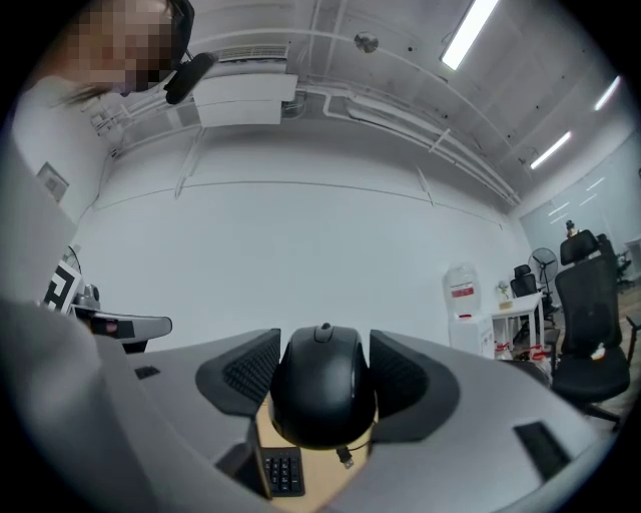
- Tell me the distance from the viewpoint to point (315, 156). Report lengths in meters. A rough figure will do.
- It's 1.38 m away.
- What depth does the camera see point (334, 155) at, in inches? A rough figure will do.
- Looks like 57 in.
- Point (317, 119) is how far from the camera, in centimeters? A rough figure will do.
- I'd estimate 153 cm.
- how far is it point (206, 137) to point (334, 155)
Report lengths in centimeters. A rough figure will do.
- Best guess: 156 cm.
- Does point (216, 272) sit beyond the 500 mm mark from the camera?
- yes
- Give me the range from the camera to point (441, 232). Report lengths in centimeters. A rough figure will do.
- About 136 cm from the camera.
